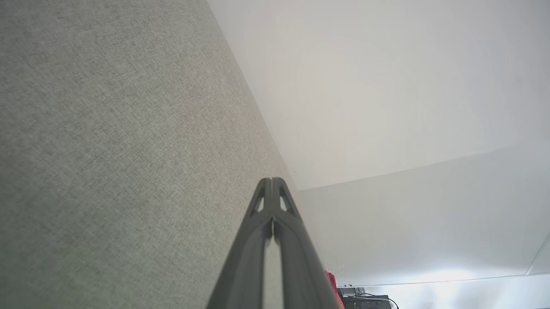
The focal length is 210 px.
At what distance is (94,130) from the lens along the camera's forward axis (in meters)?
0.136

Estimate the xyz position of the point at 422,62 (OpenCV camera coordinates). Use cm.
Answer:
(35.8, -20.7, 50.5)

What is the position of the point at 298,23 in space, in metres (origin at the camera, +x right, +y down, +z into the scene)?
(0.058, -0.304, 0.513)

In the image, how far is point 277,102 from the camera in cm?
64.3

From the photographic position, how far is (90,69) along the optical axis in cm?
14.0

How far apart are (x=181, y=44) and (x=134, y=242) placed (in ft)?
0.672

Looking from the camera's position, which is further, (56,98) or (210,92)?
(210,92)

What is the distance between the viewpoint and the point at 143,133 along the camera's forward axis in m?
0.167

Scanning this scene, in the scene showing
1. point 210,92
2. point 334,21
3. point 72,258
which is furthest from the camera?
point 334,21

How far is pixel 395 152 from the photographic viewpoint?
2.206ft

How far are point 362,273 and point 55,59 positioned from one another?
125.3cm

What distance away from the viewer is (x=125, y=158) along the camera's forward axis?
0.150 meters

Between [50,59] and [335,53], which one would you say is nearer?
[50,59]

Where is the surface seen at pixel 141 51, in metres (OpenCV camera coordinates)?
(-0.117, -0.085, 0.183)

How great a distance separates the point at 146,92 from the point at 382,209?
2.906 ft

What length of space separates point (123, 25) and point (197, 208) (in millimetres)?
172

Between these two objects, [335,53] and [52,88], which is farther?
[335,53]

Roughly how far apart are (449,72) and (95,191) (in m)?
0.696

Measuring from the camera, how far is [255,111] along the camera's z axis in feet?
1.322

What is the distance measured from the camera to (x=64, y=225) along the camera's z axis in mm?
113

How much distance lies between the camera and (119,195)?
142 mm

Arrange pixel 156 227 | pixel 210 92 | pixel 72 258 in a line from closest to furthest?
pixel 72 258 < pixel 156 227 < pixel 210 92

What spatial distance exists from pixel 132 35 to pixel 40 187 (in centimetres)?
13.9
